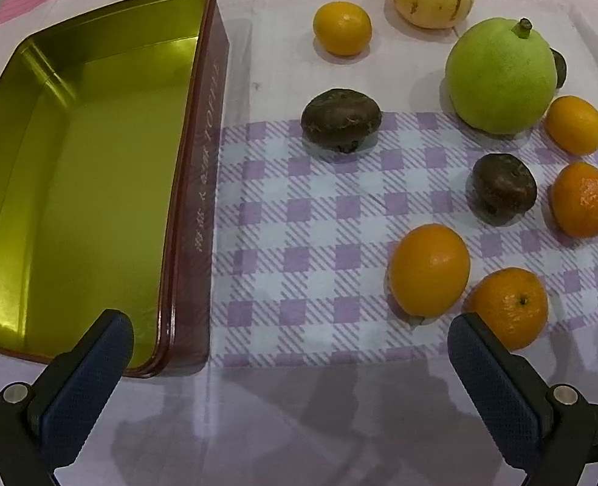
- Roughly how far is the spot at (588, 208) from the spot at (592, 112) in the actual scene?
1. 0.07 meters 2. 0.12 meters
- 1. 0.07 meters
- Checking: how far is the spot at (277, 381) from the spot at (566, 312)?
1. 0.15 meters 2. 0.06 meters 3. 0.04 meters 4. 0.09 meters
- 1. 0.15 meters
- Less than 0.1 meters from the camera: is that where the spot at (592, 112) is?
1. No 2. Yes
- 1. No
- How far is the spot at (588, 208) from where the picture was taken?
1. 0.15 meters 2. 0.07 meters 3. 0.68 meters 4. 0.32 meters
- 1. 0.15 meters
- The spot at (277, 381) vs the spot at (142, 369): how much deeper into the scene is the first?
1. 0.08 meters 2. 0.04 meters
- 2. 0.04 meters
- Estimate depth: the spot at (22, 160).
1. 0.48 meters 2. 0.11 meters 3. 0.05 meters 4. 0.22 meters
- 4. 0.22 meters
- Find the distance between the spot at (572, 334) and the spot at (142, 369).
1. 0.11 meters 2. 0.40 meters 3. 0.05 meters 4. 0.21 meters
- 4. 0.21 meters
- Can you tell how far the spot at (572, 334) is from the camera?
1. 0.10 meters 2. 0.26 meters 3. 0.16 meters 4. 0.42 meters
- 3. 0.16 meters
